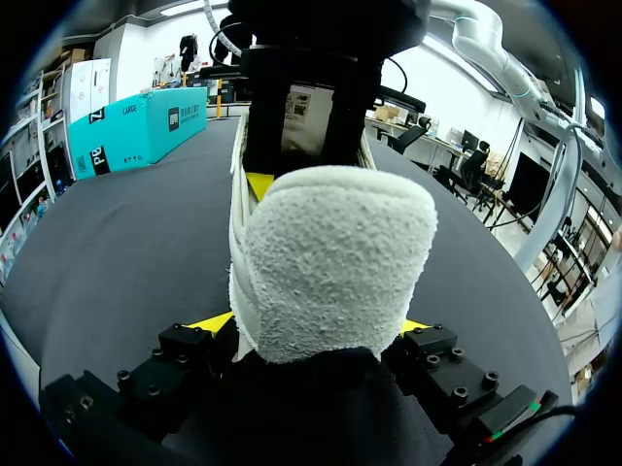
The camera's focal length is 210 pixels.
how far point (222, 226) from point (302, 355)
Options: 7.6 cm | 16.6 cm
16.6 cm

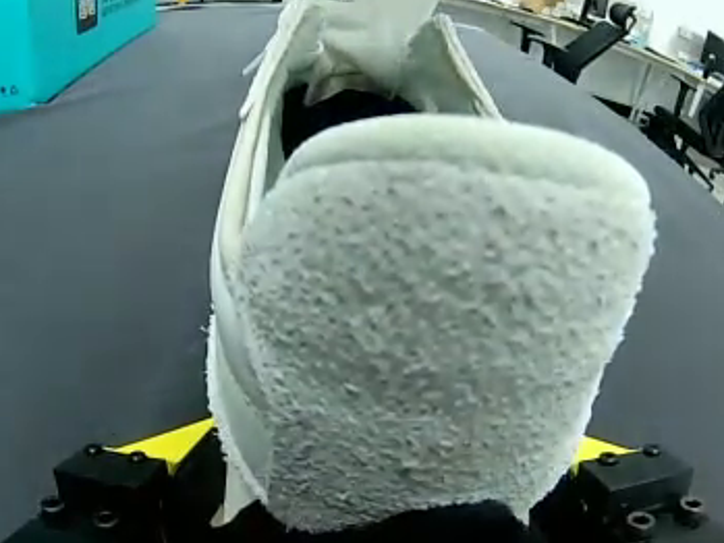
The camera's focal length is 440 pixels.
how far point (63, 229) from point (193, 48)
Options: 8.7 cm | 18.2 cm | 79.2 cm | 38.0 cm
38.0 cm

